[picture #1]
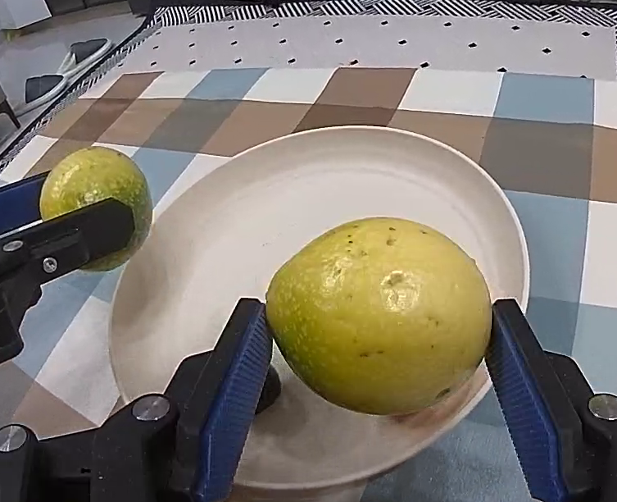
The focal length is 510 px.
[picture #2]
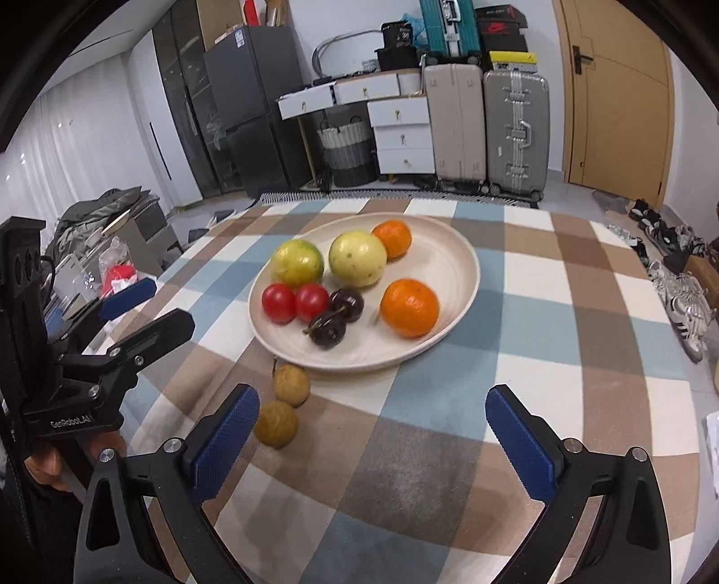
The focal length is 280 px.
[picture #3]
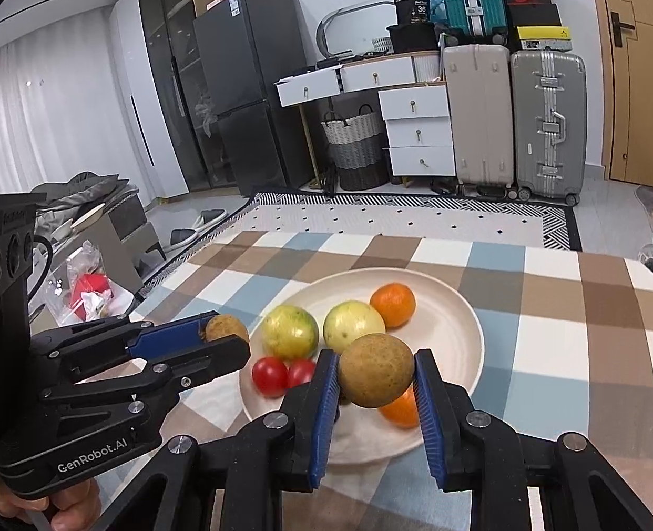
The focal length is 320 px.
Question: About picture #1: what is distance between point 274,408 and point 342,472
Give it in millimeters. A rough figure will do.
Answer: approximately 59 millimetres

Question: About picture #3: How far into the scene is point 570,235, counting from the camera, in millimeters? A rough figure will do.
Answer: approximately 1198 millimetres

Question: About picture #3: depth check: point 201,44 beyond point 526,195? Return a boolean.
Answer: true

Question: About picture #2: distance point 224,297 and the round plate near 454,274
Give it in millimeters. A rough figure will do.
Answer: approximately 278 millimetres

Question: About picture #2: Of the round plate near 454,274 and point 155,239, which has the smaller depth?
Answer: the round plate near 454,274

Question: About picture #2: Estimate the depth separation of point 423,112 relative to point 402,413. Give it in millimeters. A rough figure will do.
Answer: approximately 1219 millimetres

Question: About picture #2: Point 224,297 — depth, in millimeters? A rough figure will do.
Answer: approximately 319 millimetres

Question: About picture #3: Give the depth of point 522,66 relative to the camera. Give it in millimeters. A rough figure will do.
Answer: approximately 1177 millimetres

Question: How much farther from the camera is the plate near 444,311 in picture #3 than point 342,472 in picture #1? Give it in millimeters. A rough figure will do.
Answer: 108 millimetres

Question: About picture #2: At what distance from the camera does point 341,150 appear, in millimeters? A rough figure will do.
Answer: approximately 1786 millimetres

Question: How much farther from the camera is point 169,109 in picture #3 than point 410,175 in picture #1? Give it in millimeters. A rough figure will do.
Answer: 2428 millimetres

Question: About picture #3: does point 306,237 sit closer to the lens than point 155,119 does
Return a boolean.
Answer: true

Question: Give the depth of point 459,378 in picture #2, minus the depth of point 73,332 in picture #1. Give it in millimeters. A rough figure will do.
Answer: -120 millimetres

